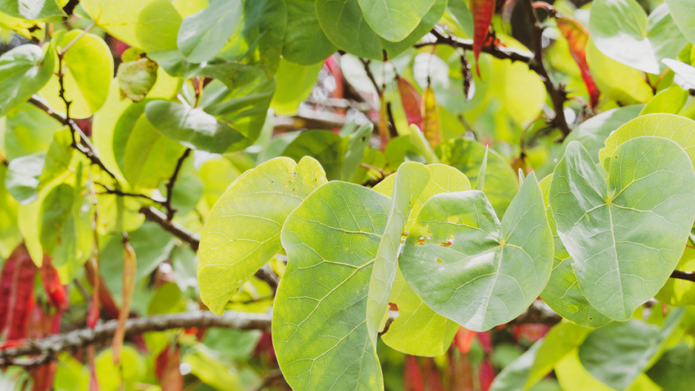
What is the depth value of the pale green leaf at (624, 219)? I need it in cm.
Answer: 28.5
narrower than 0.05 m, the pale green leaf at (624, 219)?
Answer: No
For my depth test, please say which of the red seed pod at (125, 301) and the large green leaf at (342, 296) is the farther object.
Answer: red seed pod
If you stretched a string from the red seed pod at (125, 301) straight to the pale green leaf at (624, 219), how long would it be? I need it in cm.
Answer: 36.8
